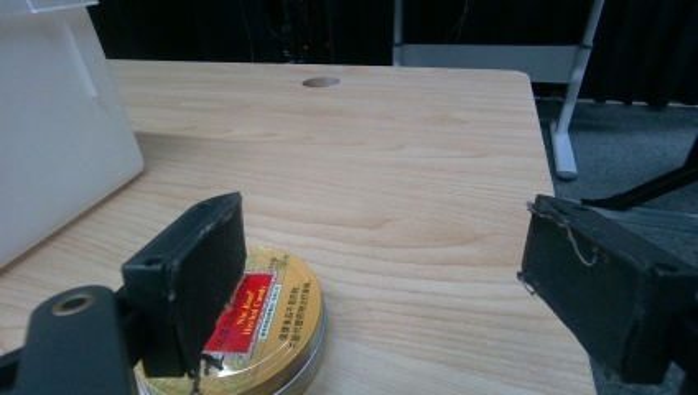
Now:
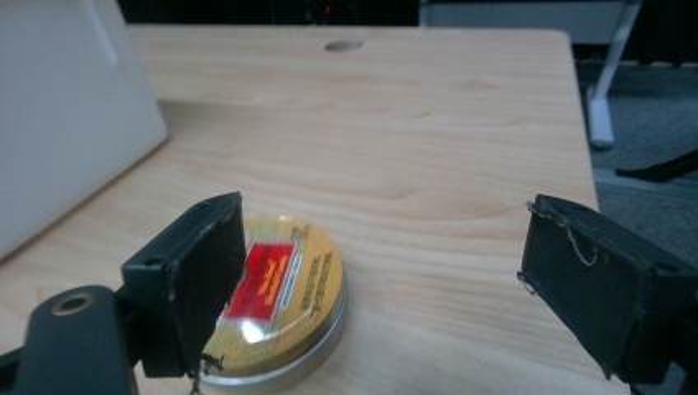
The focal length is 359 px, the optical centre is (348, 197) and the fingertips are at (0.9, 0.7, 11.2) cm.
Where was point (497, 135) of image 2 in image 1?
[468, 167]
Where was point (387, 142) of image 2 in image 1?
[363, 174]
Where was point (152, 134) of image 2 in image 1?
[128, 165]
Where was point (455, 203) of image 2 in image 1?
[430, 231]
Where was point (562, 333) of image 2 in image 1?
[535, 355]
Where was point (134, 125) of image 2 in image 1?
[110, 157]
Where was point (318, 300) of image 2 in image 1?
[297, 329]
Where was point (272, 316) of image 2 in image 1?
[250, 347]
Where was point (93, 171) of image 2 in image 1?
[64, 204]
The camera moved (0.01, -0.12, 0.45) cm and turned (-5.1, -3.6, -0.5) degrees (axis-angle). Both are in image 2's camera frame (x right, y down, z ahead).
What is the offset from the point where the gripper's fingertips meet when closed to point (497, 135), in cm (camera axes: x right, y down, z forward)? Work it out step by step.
Match in image 1: (468, 167)
Lens distortion: small
Corrected for the turn = (468, 167) rotated by (5.1, 3.6, 0.5) degrees = (496, 135)
Disparity in x = 496 - 497 = -1 px, too small to triangulate
Estimated depth ≈ 24.8 cm
Right of the camera = (x - centre x) × depth / focal length = (497 - 348) × 24.8 / 359 = 10.3 cm
Down from the camera = (y - centre y) × depth / focal length = (135 - 197) × 24.8 / 359 = -4.3 cm
From the fingertips = (right, down, depth) - fingertips = (10.3, -4.3, 24.8) - (0.9, 0.7, 11.2) = (9.4, -5.0, 13.6) cm
Between the fingers? no
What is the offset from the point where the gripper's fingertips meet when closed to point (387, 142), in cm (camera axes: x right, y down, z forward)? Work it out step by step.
Match in image 1: (363, 174)
Lens distortion: small
Corrected for the turn = (363, 174) rotated by (5.1, 3.6, 0.5) degrees = (386, 142)
Disparity in x = 386 - 387 = -1 px, too small to triangulate
Estimated depth ≈ 25.2 cm
Right of the camera = (x - centre x) × depth / focal length = (387 - 348) × 25.2 / 359 = 2.7 cm
Down from the camera = (y - centre y) × depth / focal length = (142 - 197) × 25.2 / 359 = -3.9 cm
From the fingertips = (right, down, depth) - fingertips = (2.7, -3.9, 25.2) - (0.9, 0.7, 11.2) = (1.8, -4.6, 14.0) cm
Between the fingers? no
